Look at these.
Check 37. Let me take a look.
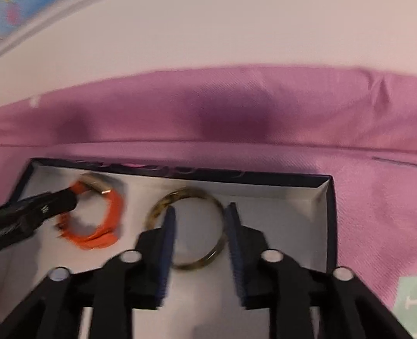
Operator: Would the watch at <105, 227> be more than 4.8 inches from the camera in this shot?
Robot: yes
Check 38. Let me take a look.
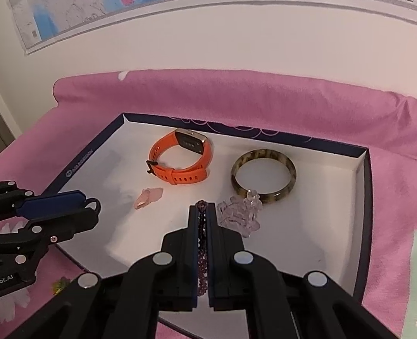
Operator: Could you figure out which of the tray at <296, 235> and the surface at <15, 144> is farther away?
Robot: surface at <15, 144>
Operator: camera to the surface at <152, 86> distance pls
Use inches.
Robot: 14.3
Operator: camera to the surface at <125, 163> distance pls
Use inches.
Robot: 10.6
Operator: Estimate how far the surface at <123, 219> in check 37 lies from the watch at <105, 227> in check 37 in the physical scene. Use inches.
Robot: 0.8
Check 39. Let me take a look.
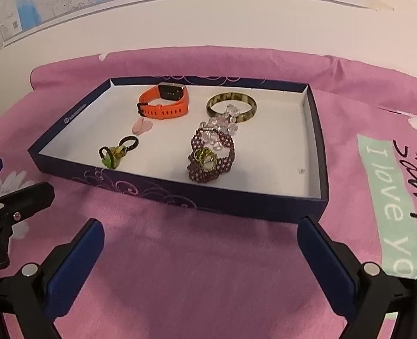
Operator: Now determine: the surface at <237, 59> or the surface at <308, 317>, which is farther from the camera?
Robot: surface at <237, 59>
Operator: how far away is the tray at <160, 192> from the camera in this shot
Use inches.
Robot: 7.2
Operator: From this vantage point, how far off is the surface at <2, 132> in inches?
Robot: 12.6
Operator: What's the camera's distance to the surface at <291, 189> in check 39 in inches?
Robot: 7.6
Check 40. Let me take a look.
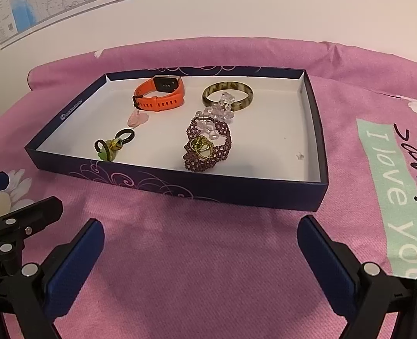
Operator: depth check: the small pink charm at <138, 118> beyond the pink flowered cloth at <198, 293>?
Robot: yes
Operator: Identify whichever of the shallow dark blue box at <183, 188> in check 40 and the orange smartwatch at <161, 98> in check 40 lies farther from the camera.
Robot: orange smartwatch
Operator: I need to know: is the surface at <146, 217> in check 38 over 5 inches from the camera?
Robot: yes
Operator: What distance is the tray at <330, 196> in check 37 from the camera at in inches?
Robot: 5.2
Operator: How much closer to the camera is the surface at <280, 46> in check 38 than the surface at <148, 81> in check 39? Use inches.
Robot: 2.8
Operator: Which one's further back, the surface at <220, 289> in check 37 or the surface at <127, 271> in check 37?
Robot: surface at <220, 289> in check 37
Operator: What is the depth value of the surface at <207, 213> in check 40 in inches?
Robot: 6.9
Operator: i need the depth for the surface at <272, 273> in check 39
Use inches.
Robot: 5.7
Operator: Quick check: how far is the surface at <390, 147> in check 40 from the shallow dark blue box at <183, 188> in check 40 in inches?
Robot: 8.2
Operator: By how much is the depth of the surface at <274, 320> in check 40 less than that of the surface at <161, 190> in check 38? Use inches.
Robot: 4.6
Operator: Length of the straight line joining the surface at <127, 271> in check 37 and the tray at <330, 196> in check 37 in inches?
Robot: 4.8
